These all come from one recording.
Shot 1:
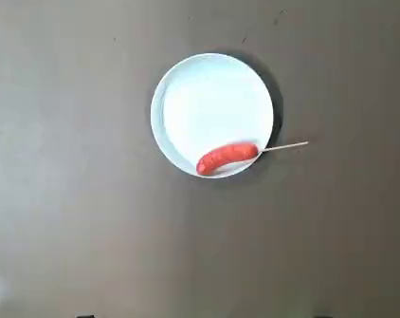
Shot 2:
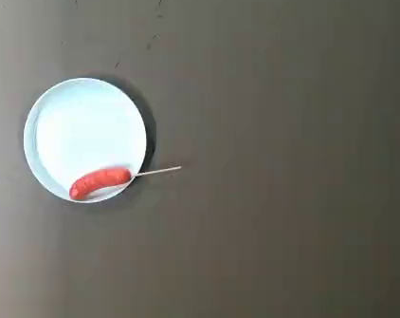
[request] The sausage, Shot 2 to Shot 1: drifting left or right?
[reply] right
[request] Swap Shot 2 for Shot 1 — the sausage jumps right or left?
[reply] right
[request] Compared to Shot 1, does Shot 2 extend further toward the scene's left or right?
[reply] right
